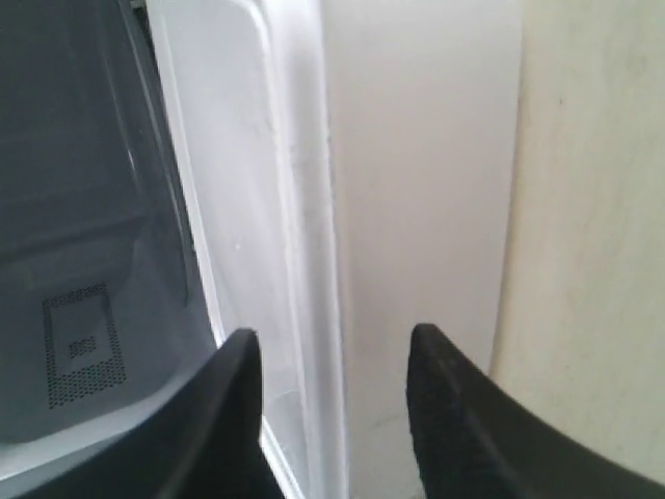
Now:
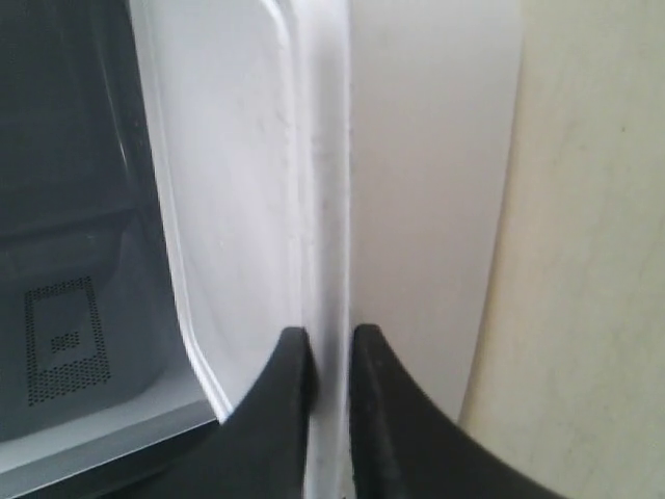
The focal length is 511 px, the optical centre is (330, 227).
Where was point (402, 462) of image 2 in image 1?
on the gripper
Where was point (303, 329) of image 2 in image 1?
moved
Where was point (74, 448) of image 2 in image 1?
[92, 446]
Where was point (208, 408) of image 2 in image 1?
hidden
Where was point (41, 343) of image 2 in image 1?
[59, 349]
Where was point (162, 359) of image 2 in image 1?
[175, 359]
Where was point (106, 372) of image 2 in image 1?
[122, 374]
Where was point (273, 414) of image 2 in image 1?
on the gripper
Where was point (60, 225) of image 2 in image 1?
[75, 234]
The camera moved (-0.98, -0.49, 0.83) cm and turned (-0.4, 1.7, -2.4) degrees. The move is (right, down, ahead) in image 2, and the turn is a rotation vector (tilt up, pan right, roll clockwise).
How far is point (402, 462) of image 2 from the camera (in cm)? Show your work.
In image 1: it moves with the camera, so can't triangulate
Estimated depth ≈ 6.7 cm
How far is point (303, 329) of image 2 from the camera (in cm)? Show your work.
In image 1: it moved, so can't triangulate
Estimated depth ≈ 11.4 cm
